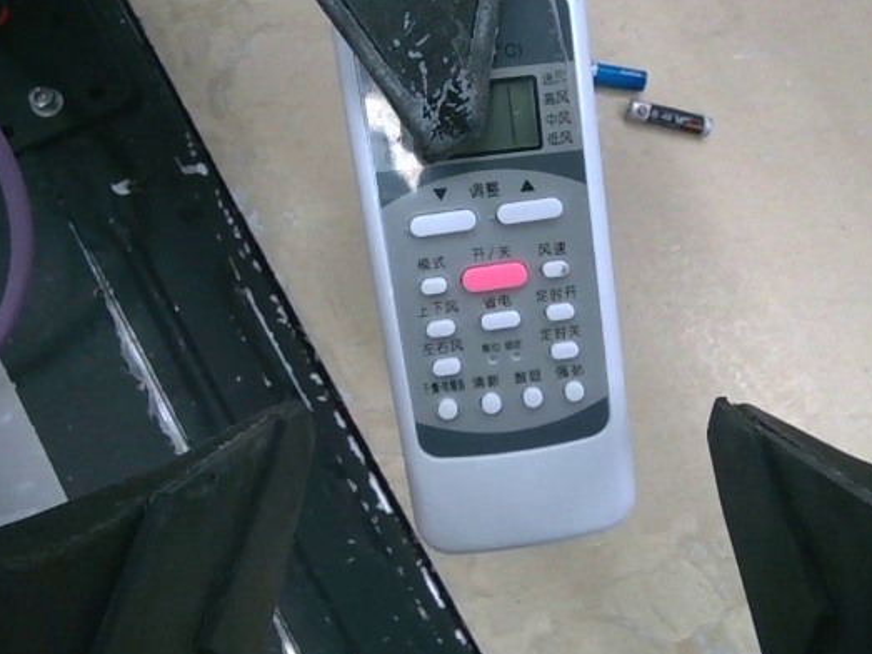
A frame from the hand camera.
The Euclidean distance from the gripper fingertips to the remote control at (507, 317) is 0.02 m.
